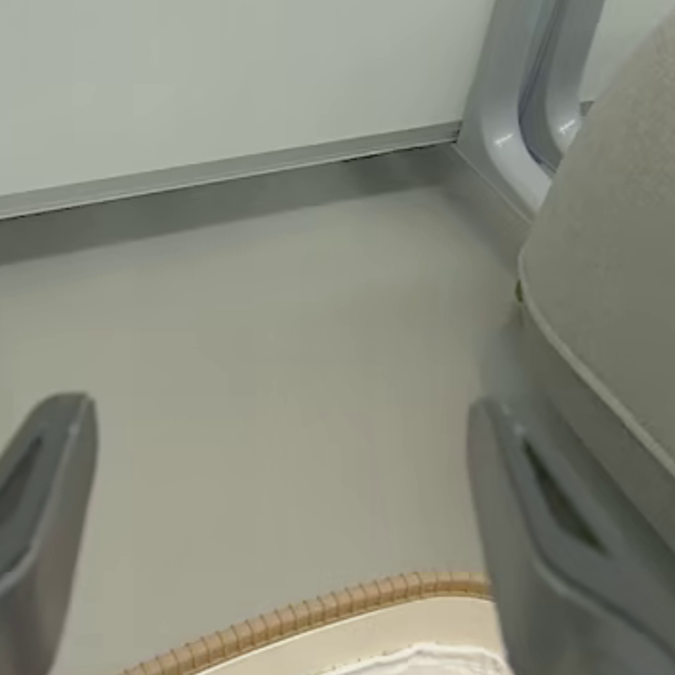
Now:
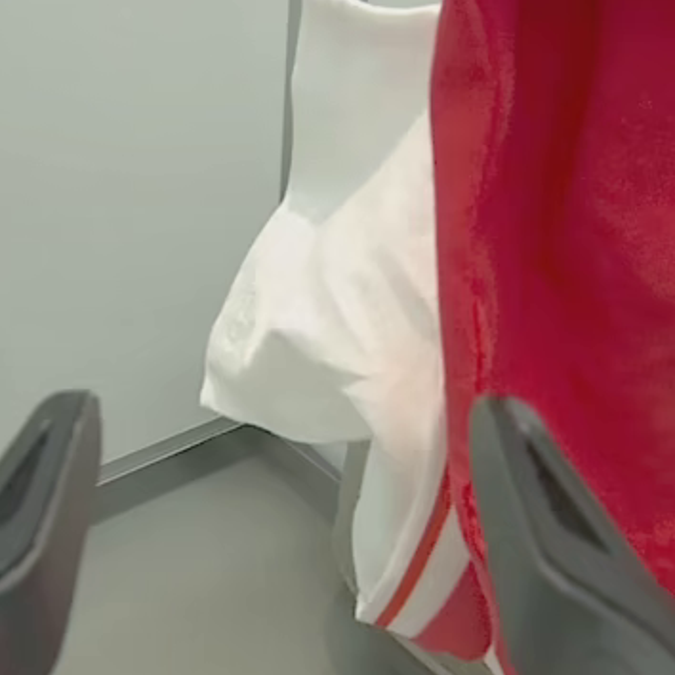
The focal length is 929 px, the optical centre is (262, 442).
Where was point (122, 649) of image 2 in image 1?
[279, 327]
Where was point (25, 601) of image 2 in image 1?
on the gripper
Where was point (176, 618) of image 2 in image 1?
[337, 311]
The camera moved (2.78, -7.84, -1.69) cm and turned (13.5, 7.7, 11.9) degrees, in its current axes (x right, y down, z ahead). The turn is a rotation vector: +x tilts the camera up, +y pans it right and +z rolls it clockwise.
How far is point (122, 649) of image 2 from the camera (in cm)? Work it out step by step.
Match in image 1: (279, 327)
Lens distortion: small
Without the rotation = (279, 327) rotated by (-13.5, -7.7, -11.9) degrees = (153, 558)
Shift in y = 558 - 649 = -91 px
Pixels from centre = 558 - 442 = 116 px
Depth = (focal length * move down - pixels from centre * move ahead) / shift = (929 * (-7.84) - 116 * (-1.69)) / (-91) = (-7283.36 - (-196.04)) / (-91) = -7087.32 / (-91) = 77.9 cm
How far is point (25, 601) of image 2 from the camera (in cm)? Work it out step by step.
Match in image 1: it moves with the camera, so can't triangulate
Depth by eye ≈ 9.1 cm
